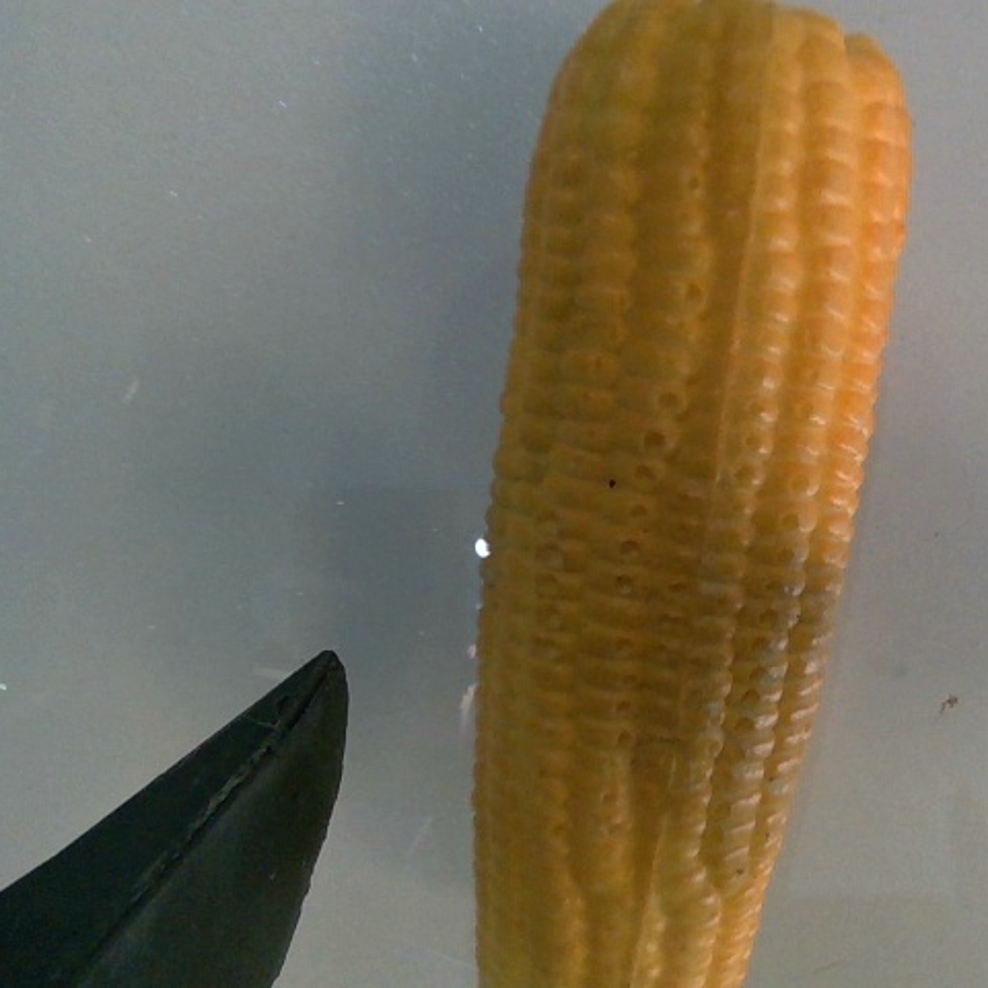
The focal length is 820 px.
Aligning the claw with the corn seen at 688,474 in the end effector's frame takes 0.0 centimeters right and 2.7 centimeters up.
